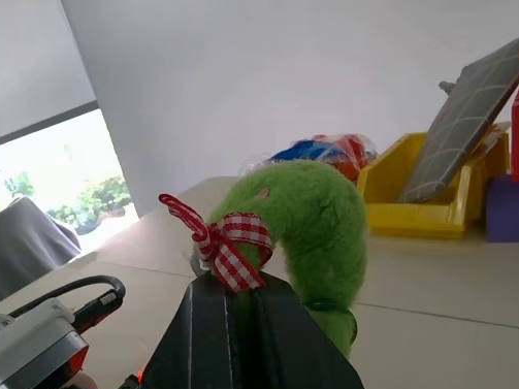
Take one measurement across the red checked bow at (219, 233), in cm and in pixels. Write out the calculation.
Physical span ≈ 1.4 cm
Edges: (199, 249), (247, 213)
Span in pixels = √((247 − 199)² + (249 − 213)²) = 60 px
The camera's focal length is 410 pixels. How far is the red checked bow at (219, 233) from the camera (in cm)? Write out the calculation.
Distance = focal length × physical span ÷ span in pixels = 410 × 1.4 ÷ 60 = 9.6 cm
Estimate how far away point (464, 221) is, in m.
0.41
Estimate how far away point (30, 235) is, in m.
1.06
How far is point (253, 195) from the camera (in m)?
0.10
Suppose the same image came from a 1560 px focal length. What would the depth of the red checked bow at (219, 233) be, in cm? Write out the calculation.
Distance = focal length × physical span ÷ span in pixels = 1560 × 1.4 ÷ 60 = 36.4 cm
